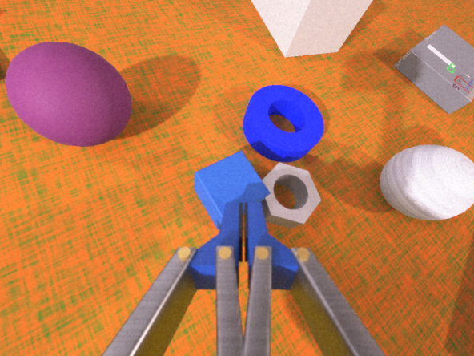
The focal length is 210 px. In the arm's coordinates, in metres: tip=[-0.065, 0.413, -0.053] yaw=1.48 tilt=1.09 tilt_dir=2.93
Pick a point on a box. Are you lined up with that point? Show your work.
Box: pixel (312, 13)
Spot straight below the gripper: (231, 227)
Gap right in the picture: about 0.063 m
Gap up in the picture: about 0.184 m
Picture right, in the arm's axes = (cos(yaw), sin(yaw)) = (cos(1.48), sin(1.48)) = (0.091, 0.996)
Picture up, in the arm's axes = (-sin(yaw), cos(yaw)) = (-0.996, 0.091)
Move = gap right * picture right + gap up * picture up = 0.063 * (0.091, 0.996) + 0.184 * (-0.996, 0.091) = (-0.178, 0.079) m
Goal = tip + move = (-0.065, 0.413) + (-0.178, 0.079) = (-0.243, 0.492) m
Distance to move = sqrt((-0.178)^2 + 0.079^2) = 0.195 m
Lined up (within 0.02 m)? 0.195 >= 0.02, so no
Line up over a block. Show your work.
Block: pixel (228, 185)
Spot straight below the gripper: (231, 227)
Gap right in the picture: about -0.007 m
Gap up in the picture: about 0.018 m
Picture right, in the arm's axes = (cos(yaw), sin(yaw)) = (cos(1.48), sin(1.48)) = (0.091, 0.996)
Picture up, in the arm's axes = (-sin(yaw), cos(yaw)) = (-0.996, 0.091)
Move = gap right * picture right + gap up * picture up = -0.007 * (0.091, 0.996) + 0.018 * (-0.996, 0.091) = (-0.019, -0.005) m
Goal = tip + move = (-0.065, 0.413) + (-0.019, -0.005) = (-0.084, 0.408) m
Distance to move = sqrt((-0.019)^2 + (-0.005)^2) = 0.01965 m
Lined up already (within 0.02 m)? 0.01965 < 0.02, so yes
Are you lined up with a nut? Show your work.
Nut: pixel (299, 191)
Spot straight below the gripper: (231, 227)
Gap right in the picture: about 0.049 m
Gap up in the picture: about 0.027 m
Picture right, in the arm's axes = (cos(yaw), sin(yaw)) = (cos(1.48), sin(1.48)) = (0.091, 0.996)
Picture up, in the arm's axes = (-sin(yaw), cos(yaw)) = (-0.996, 0.091)
Move = gap right * picture right + gap up * picture up = 0.049 * (0.091, 0.996) + 0.027 * (-0.996, 0.091) = (-0.022, 0.051) m
Goal = tip + move = (-0.065, 0.413) + (-0.022, 0.051) = (-0.087, 0.464) m
Distance to move = sqrt((-0.022)^2 + 0.051^2) = 0.056 m
Lined up (within 0.02 m)? 0.056 >= 0.02, so no
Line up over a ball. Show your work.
Ball: pixel (68, 94)
Spot straight below the gripper: (231, 227)
Gap right in the picture: about -0.088 m
Gap up in the picture: about 0.052 m
Picture right, in the arm's axes = (cos(yaw), sin(yaw)) = (cos(1.48), sin(1.48)) = (0.091, 0.996)
Picture up, in the arm's axes = (-sin(yaw), cos(yaw)) = (-0.996, 0.091)
Move = gap right * picture right + gap up * picture up = -0.088 * (0.091, 0.996) + 0.052 * (-0.996, 0.091) = (-0.060, -0.083) m
Goal = tip + move = (-0.065, 0.413) + (-0.060, -0.083) = (-0.125, 0.330) m
Distance to move = sqrt((-0.060)^2 + (-0.083)^2) = 0.102 m
Lined up already (within 0.02 m)? 0.102 >= 0.02, so no
